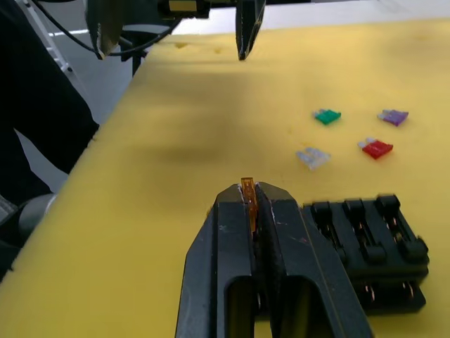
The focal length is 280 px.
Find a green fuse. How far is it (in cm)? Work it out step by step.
Location: (327, 117)
Opposite edges: (313, 115), (338, 118)
Size in the image = √((338 − 313)² + (118 − 115)²) = 25 px
Physical size ≈ 2.1 cm
Distance from the camera = focal length × physical size / size in the image = 280 × 2.1 / 25 = 23.5 cm
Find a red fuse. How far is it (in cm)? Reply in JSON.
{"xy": [375, 148], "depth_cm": 19.6}
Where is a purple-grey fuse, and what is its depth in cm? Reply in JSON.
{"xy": [393, 117], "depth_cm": 22.5}
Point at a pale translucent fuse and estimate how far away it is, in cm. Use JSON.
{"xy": [312, 157], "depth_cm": 20.1}
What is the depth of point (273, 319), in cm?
6.7
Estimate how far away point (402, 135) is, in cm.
21.8
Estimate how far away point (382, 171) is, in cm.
19.0
